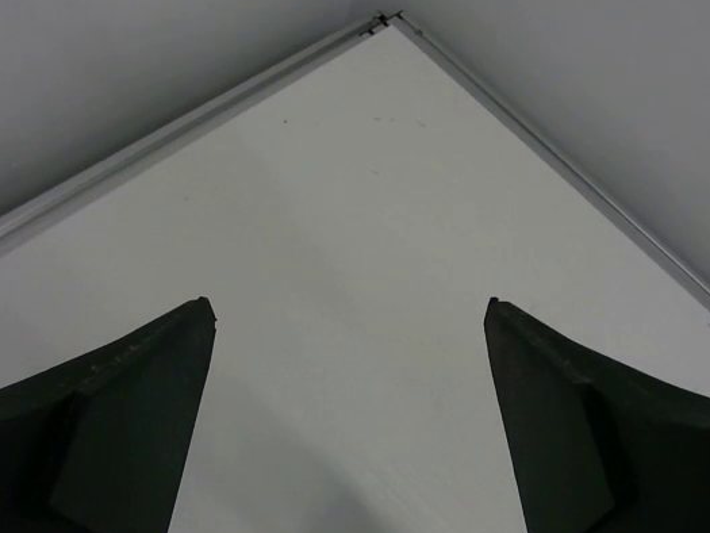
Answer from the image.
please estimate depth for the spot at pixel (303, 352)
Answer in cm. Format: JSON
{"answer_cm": 43.6}
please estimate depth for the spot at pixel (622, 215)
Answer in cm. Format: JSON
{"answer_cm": 63.9}
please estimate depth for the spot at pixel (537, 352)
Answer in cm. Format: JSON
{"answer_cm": 10.6}
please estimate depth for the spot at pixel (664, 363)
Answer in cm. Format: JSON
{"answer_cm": 54.8}
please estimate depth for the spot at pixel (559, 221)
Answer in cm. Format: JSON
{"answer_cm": 59.0}
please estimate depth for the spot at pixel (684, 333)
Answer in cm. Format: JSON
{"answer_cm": 57.5}
